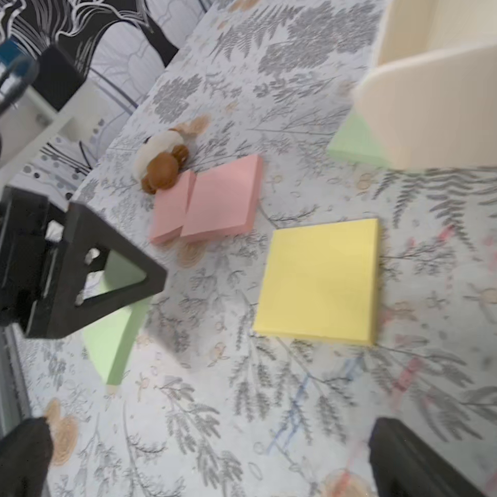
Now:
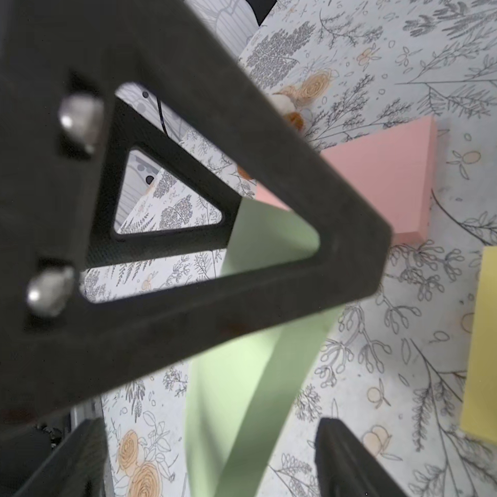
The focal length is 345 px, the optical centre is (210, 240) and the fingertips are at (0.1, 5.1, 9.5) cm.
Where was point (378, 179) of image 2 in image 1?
[228, 194]
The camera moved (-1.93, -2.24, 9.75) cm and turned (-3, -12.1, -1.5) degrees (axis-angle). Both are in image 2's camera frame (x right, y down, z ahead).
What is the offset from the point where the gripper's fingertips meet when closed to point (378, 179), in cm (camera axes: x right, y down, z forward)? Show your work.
In image 1: (228, 194)
Lens distortion: small
Without the rotation = (228, 194) rotated by (3, 12.1, 1.5) degrees = (305, 175)
Parallax in x = 305 - 378 = -73 px
Pixels from centre = 305 - 210 = 95 px
Depth = (focal length × move right - pixels from centre × move ahead) / parallax = (345 × (-1.93) - 95 × 9.75) / (-73) = (-665.85 - 926.25) / (-73) = -1592.1 / (-73) = 21.8 cm
Right of the camera ≈ 10.7 cm
Down from the camera ≈ -3.6 cm
From the fingertips = (right, down, depth) - fingertips = (10.7, -3.6, 21.8) - (0.1, 5.1, 9.5) = (10.6, -8.7, 12.3) cm
Would closing now pinch that exact spot? no
